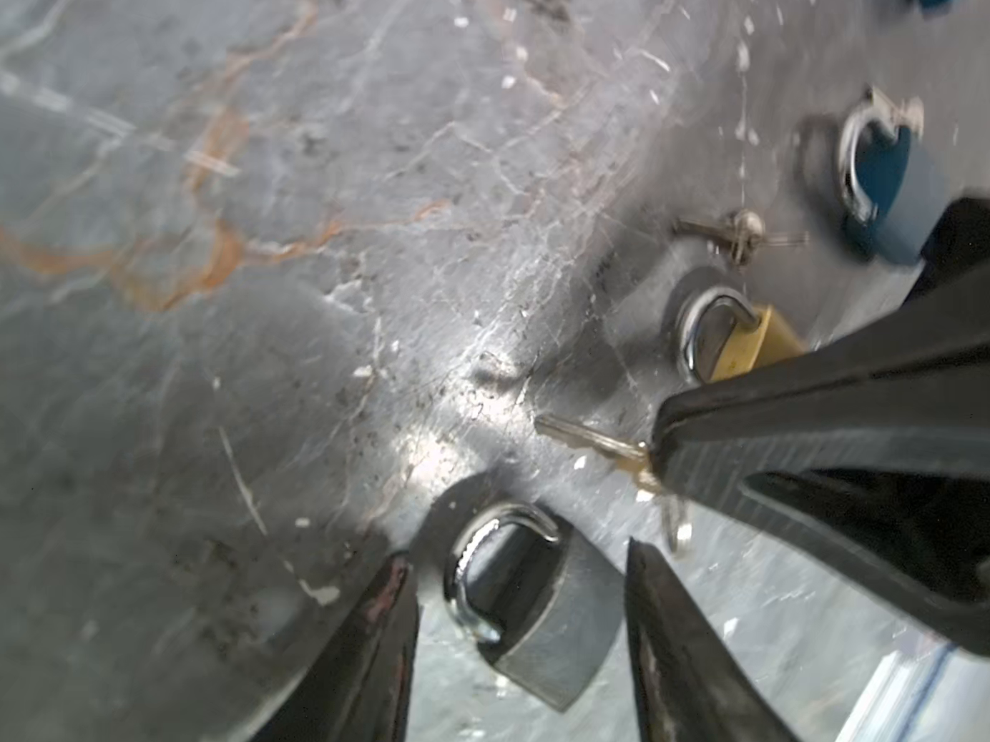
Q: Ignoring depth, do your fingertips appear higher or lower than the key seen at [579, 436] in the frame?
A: Lower.
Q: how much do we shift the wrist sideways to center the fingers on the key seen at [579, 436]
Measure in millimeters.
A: Right by 15 mm.
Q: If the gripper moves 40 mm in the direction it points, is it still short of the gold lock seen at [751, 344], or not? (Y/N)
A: Y.
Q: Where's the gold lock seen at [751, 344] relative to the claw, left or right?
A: Right.
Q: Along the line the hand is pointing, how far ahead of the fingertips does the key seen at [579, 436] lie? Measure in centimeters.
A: Around 2.8 cm.
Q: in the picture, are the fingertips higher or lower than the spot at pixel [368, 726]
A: Higher.
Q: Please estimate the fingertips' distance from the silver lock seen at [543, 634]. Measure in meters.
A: Around 0.019 m.
